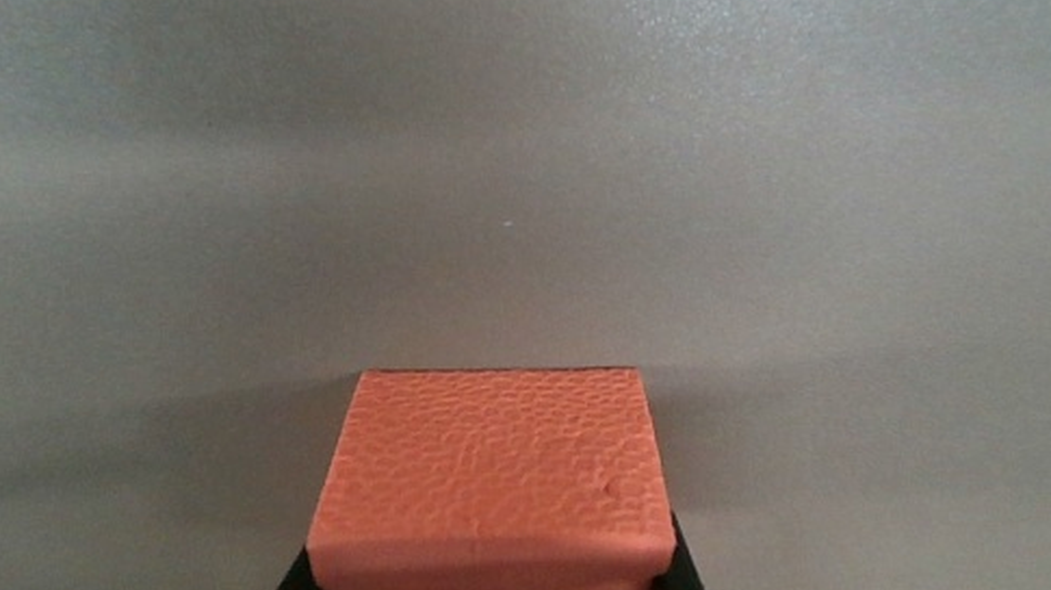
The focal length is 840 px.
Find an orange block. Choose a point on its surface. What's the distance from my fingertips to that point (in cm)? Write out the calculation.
Where the fingertips would meet: pixel (500, 551), depth ≈ 16.4 cm
Orange block: pixel (490, 534), depth ≈ 13.1 cm
Ahead = object depth - fingertip depth = 13.1 - 16.4 = -3.3 cm
Right of the fingertips ≈ 0.1 cm
Down from the fingertips ≈ -1.5 cm
Total distance = sqrt(ahead^2 + right^2 + down^2) = sqrt((-3.3)^2 + 0.1^2 + (-1.5)^2) = 3.6 cm
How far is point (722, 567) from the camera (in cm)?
19.4
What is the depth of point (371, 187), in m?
0.17
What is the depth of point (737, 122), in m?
0.17
